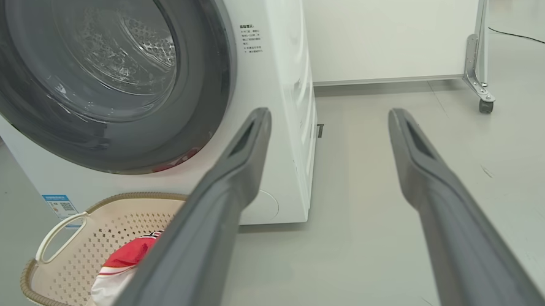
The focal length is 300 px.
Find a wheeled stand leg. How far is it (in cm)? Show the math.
Pixel: (472, 48)
Endpoints: (466, 44), (485, 112)
Size in the image = sqrt((485 - 466)^2 + (112 - 44)^2) = 71 px
Actual size: about 25.9 cm
Distance from the camera = focal length * actual size / size in the image = 300 * 25.9 / 71 = 109.4 cm
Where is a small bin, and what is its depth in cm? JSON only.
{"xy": [131, 214], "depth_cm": 65.2}
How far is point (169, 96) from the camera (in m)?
0.528
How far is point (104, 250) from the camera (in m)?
0.630
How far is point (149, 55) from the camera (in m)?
0.529
